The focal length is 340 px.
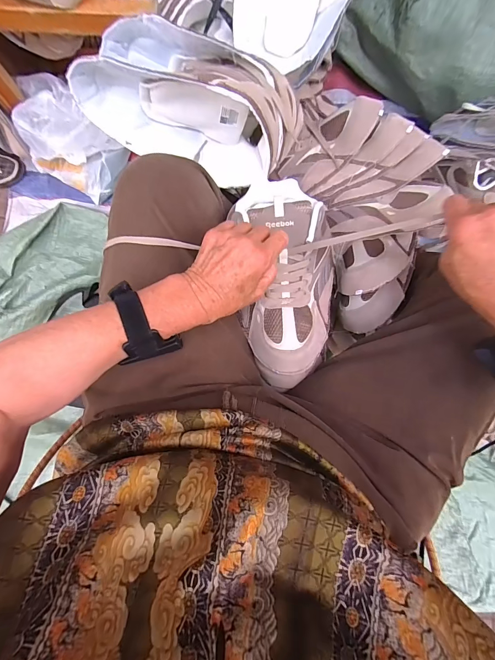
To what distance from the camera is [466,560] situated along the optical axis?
0.704 metres

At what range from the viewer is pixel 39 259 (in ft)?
2.587

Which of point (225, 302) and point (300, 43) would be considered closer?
point (225, 302)

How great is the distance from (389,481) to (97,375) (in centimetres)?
30.9

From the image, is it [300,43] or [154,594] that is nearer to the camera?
[154,594]

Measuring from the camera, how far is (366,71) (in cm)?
78.3

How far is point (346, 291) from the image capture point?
474 mm

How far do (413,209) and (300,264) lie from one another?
0.180 m

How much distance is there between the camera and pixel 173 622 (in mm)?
171

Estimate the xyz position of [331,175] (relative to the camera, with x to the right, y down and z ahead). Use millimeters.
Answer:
(122, -224, 487)

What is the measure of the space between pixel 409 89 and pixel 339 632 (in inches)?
36.80

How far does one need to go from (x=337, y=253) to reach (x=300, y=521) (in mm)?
377

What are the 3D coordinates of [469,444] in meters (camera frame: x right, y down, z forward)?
(0.242, 0.126, 0.366)

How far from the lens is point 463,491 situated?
0.747 m

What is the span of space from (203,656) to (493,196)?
78.1 centimetres

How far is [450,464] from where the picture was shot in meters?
0.363

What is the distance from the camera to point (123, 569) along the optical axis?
0.653 feet

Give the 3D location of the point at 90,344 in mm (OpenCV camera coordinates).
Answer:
(-135, 12, 288)

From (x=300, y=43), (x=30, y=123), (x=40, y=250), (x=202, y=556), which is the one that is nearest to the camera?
(x=202, y=556)

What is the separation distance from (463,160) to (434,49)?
9.64 inches

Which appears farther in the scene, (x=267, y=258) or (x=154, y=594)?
(x=267, y=258)

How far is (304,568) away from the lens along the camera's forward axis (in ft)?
0.693

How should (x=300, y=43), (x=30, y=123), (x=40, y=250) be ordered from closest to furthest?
1. (x=300, y=43)
2. (x=30, y=123)
3. (x=40, y=250)
